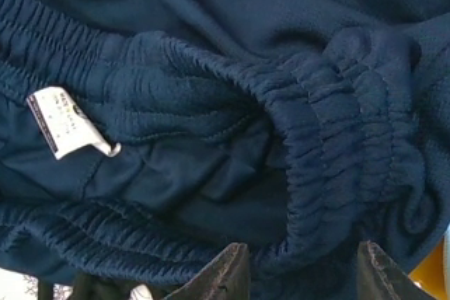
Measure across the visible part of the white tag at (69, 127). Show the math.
Actual size ≈ 2.0 cm
Edge pixels: (50, 148), (83, 114)
Size in pixels = √((83 - 50)² + (148 - 114)²) = 47 px
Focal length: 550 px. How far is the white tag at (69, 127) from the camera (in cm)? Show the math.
Depth = focal length · actual size / size in pixels = 550 · 2.0 / 47 = 23.4 cm
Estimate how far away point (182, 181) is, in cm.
24.5
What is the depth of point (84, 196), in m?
0.254
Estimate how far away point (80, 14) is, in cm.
24.7
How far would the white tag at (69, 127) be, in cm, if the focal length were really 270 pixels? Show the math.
Depth = focal length · actual size / size in pixels = 270 · 2.0 / 47 = 11.5 cm
